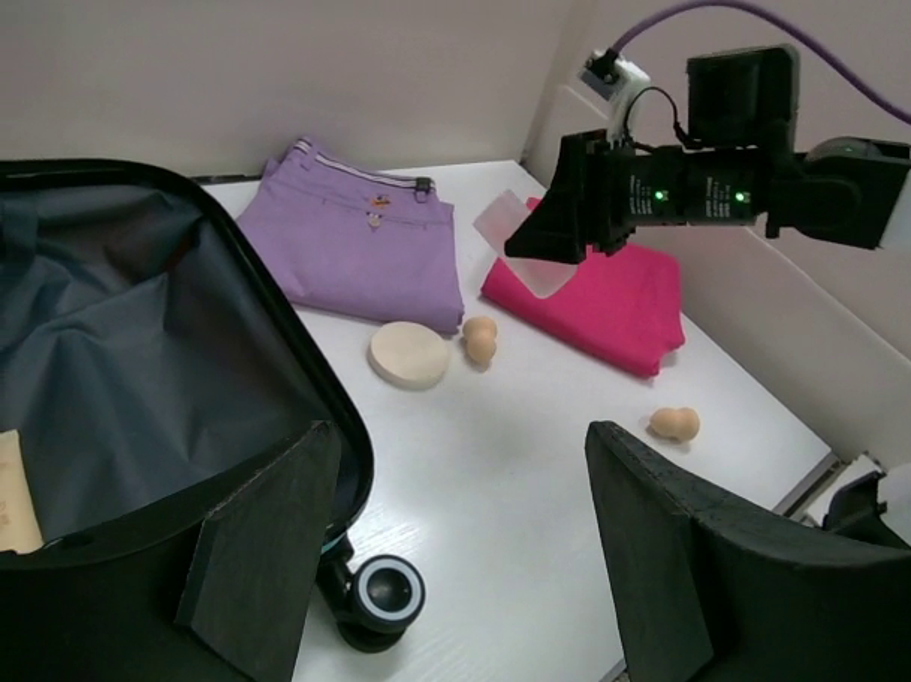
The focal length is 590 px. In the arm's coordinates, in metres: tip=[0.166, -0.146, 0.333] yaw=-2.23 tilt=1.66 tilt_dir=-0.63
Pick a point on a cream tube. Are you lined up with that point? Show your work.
Cream tube: pixel (21, 537)
Going straight down, the gripper lands: below the image
Error right in the image ≈ -0.210 m
Error up in the image ≈ 0.094 m
Image right, in the arm's axes = (cos(yaw), sin(yaw)) = (cos(-2.23), sin(-2.23)) = (-0.612, -0.790)
Image up, in the arm's axes = (-sin(yaw), cos(yaw)) = (0.790, -0.612)
Move = error right × image right + error up × image up = -0.210 × (-0.612, -0.790) + 0.094 × (0.790, -0.612) = (0.203, 0.108) m
Target = tip + move = (0.166, -0.146) + (0.203, 0.108) = (0.369, -0.038) m
Length of the move = √(0.203² + 0.108²) = 0.230 m
Lined up (within 0.02 m)? 0.230 ≥ 0.02, so no
